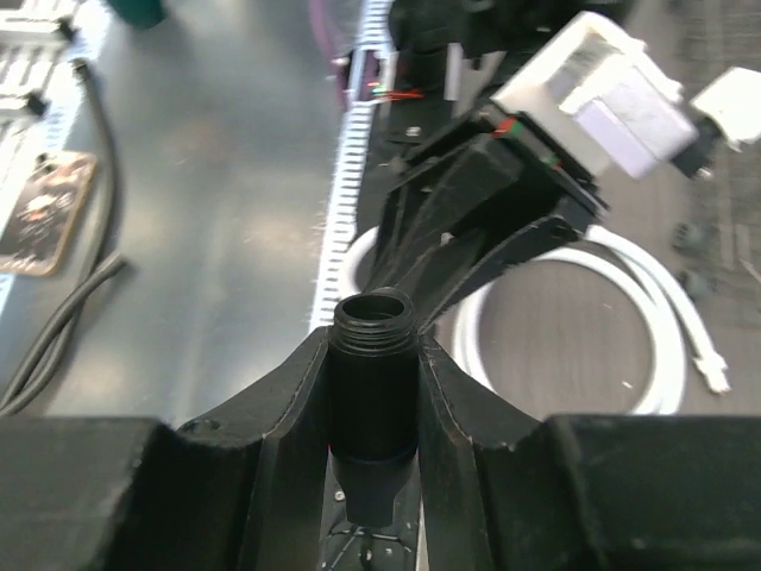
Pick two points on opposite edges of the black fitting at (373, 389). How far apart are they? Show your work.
True size ≈ 6.7 cm
Edges: (373, 292), (373, 527)
Size in pixels = 527 - 292 = 235 px
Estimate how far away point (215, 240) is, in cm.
51.0
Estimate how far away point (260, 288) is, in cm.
49.2
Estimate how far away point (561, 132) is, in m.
0.189
